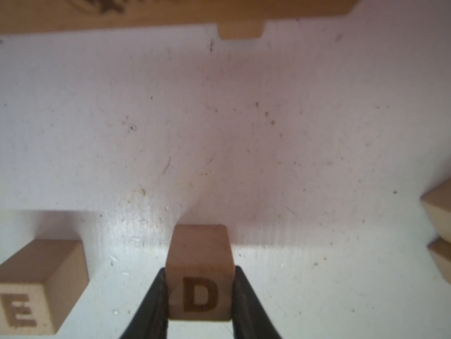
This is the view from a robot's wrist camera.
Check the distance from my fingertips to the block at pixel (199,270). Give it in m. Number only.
0.018
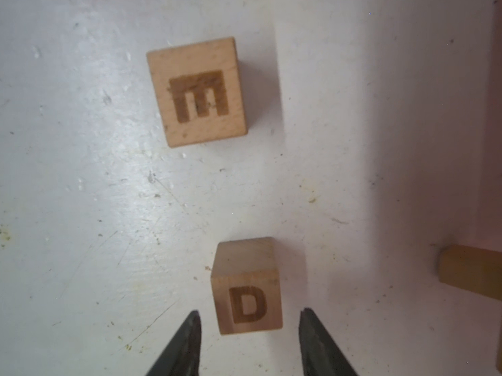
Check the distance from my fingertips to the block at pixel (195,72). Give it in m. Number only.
0.093
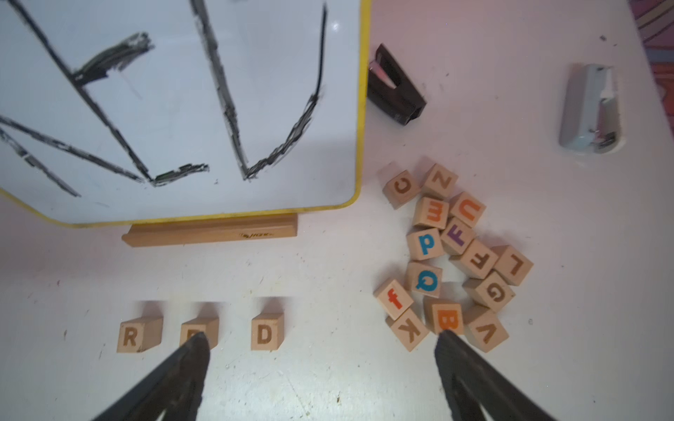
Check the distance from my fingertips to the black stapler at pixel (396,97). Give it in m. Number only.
0.301
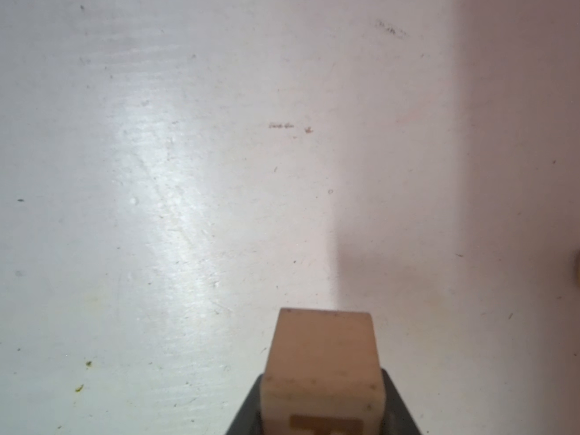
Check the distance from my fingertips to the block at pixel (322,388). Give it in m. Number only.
0.028
